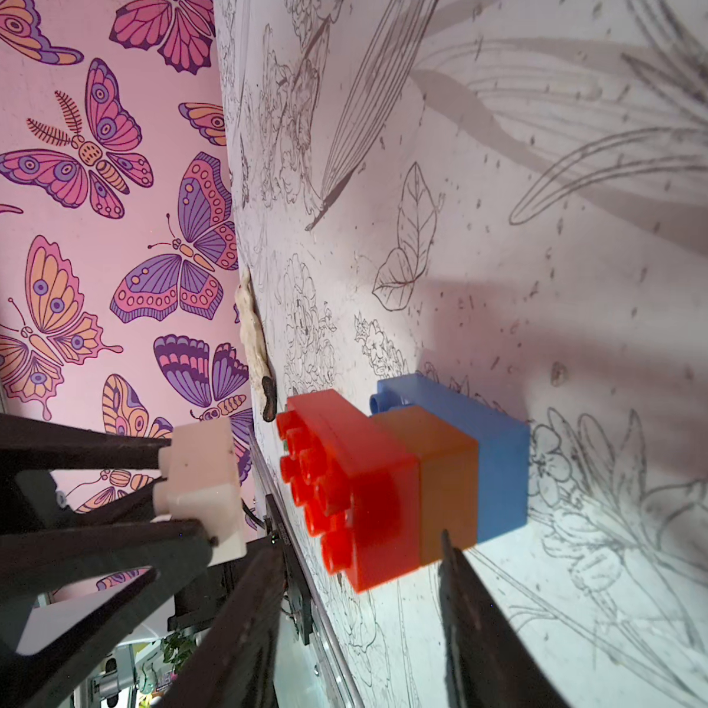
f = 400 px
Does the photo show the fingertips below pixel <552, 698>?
No.
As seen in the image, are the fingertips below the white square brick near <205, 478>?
Yes.
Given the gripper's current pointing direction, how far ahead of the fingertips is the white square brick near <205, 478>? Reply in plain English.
Looking down the gripper's axis, the fingertips are behind the white square brick near <205, 478> by 1.2 in.
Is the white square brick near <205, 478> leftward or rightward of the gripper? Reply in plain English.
To line up with the white square brick near <205, 478>, the gripper must shift left.
